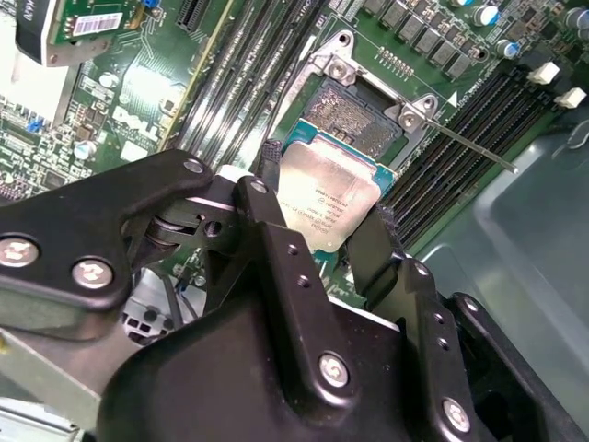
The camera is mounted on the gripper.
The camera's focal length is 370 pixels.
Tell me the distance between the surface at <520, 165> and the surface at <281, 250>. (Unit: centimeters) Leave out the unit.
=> 18.5
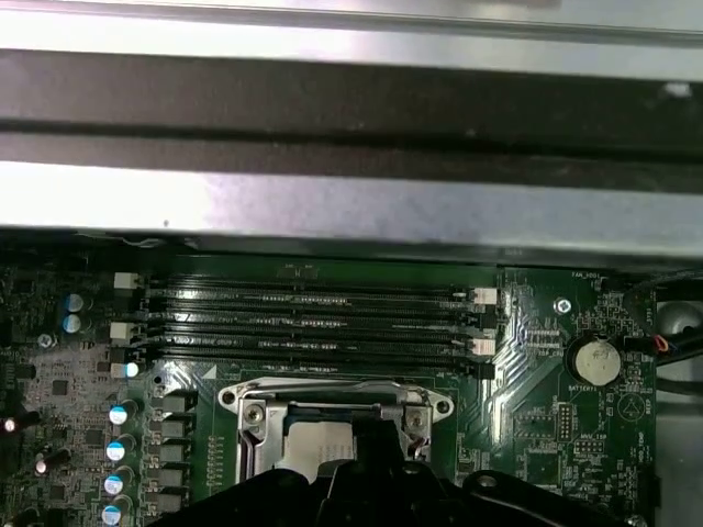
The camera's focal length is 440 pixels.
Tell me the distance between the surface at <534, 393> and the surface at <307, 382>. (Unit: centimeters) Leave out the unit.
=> 10.1
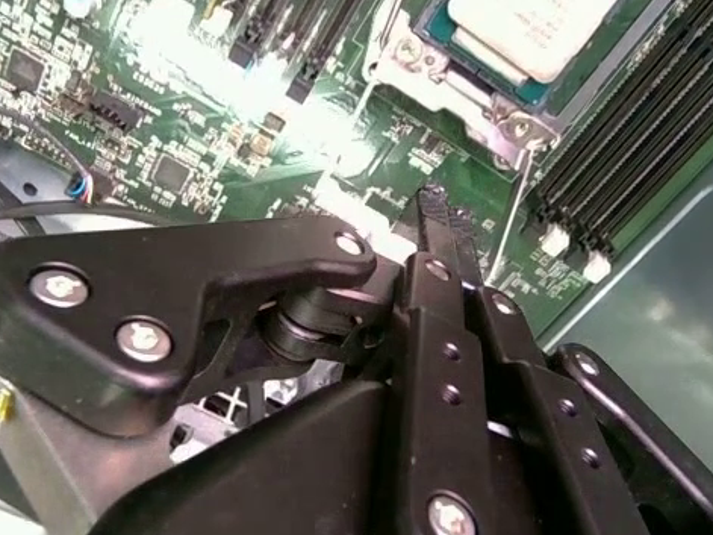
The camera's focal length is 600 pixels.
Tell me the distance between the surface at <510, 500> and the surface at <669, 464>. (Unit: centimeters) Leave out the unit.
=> 3.7
